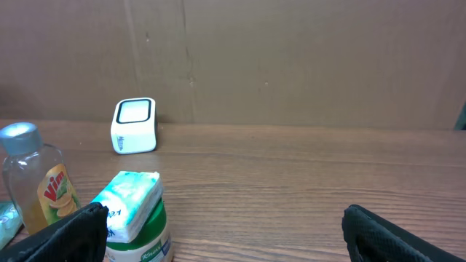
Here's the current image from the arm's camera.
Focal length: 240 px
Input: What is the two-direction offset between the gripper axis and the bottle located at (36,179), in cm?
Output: Left 20.9 cm, down 8.1 cm.
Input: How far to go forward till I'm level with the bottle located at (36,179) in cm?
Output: 13.3 cm.
